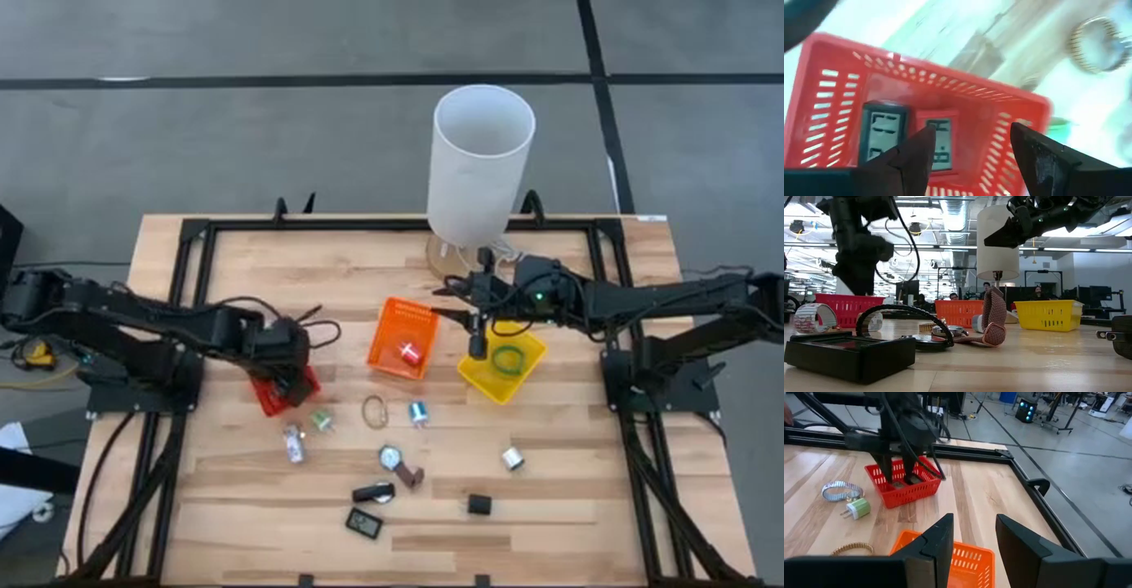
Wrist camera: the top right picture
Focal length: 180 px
Fingertips to the red bin at (833, 81): how far? [cm] Use a full sentence.
The red bin at (833, 81) lies roughly 9.5 centimetres from the fingertips.
